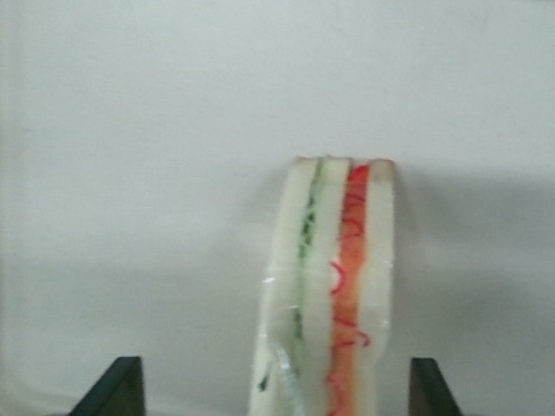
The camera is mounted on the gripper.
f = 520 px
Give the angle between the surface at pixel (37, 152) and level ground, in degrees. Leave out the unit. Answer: 1
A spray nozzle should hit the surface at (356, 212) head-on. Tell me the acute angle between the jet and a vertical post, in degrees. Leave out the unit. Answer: 67
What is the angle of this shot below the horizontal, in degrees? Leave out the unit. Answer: 73
